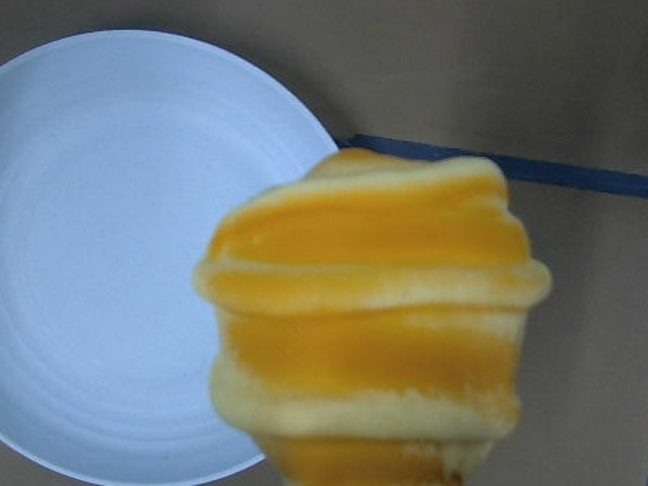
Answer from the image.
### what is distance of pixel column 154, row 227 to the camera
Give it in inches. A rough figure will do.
Somewhere near 12in.

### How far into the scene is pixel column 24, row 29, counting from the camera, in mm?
Pixel column 24, row 29 sits about 287mm away.

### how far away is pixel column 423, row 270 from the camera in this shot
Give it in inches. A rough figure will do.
About 4in from the camera.

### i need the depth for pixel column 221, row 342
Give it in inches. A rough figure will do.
The depth is 5in.

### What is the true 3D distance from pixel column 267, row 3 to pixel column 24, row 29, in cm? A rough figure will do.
Roughly 11cm.

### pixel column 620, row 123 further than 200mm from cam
Yes.

